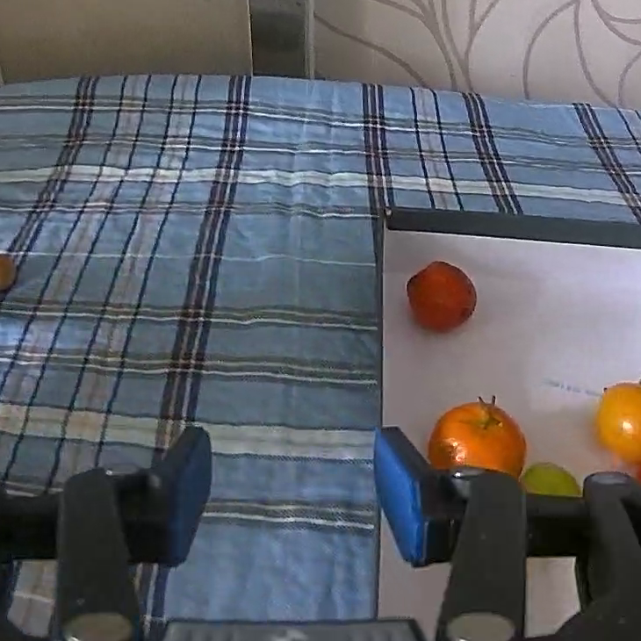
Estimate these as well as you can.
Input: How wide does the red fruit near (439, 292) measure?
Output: 34 millimeters.
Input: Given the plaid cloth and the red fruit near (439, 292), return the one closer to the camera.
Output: The red fruit.
